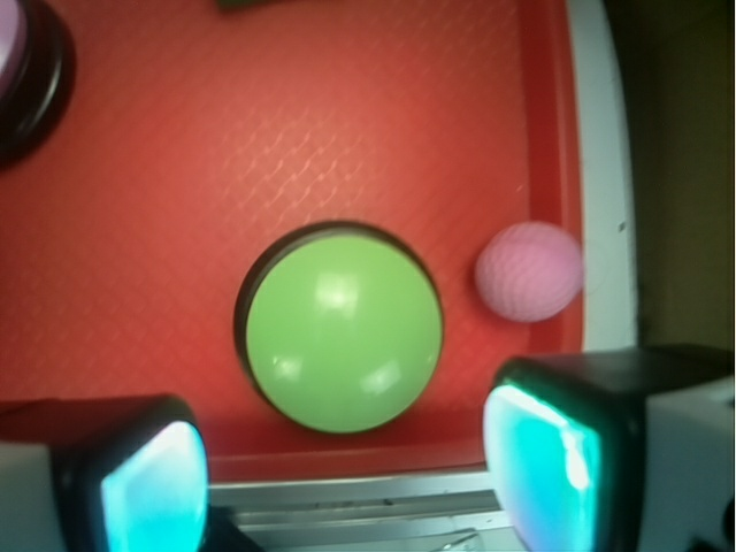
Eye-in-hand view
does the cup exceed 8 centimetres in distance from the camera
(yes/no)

Cup not found.

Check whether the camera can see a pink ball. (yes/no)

Yes.

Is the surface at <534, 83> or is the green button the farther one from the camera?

The surface at <534, 83>.

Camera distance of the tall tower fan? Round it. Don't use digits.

No tall tower fan in view.

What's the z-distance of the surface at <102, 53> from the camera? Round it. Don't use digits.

Sixteen centimetres.

